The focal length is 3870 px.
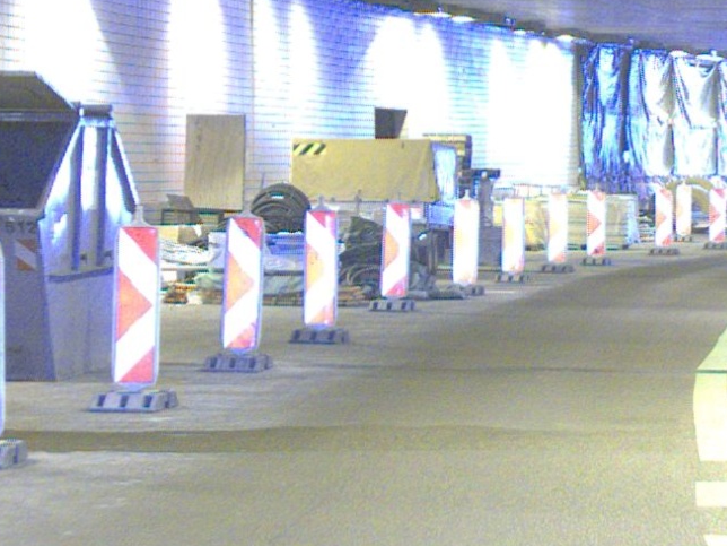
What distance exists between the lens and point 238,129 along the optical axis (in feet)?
172

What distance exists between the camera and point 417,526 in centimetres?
1686

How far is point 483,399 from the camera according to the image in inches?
1030

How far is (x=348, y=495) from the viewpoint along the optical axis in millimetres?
18538

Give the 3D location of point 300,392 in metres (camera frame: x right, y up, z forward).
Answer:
(-0.43, -0.81, 26.54)

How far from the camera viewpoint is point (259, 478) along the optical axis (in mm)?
19462

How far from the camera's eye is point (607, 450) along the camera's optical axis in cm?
2140

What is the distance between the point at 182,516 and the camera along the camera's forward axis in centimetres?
1728

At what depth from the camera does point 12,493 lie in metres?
18.5

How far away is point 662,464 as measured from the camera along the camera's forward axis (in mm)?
20534
